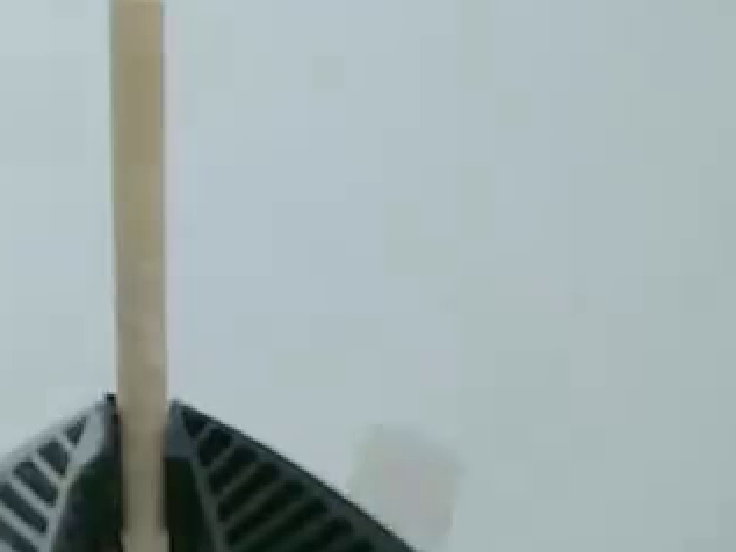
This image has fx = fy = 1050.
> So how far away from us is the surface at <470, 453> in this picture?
Around 17.4 in
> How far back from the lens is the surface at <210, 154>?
Around 16.4 in
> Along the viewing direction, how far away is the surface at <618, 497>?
Around 18.0 in
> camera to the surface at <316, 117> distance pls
Around 16.8 in
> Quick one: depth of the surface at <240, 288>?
Around 16.5 in
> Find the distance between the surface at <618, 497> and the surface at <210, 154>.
Around 8.6 in
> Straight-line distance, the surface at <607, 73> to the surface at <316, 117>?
Around 4.7 in
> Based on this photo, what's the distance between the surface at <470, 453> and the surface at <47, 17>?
Around 9.6 in
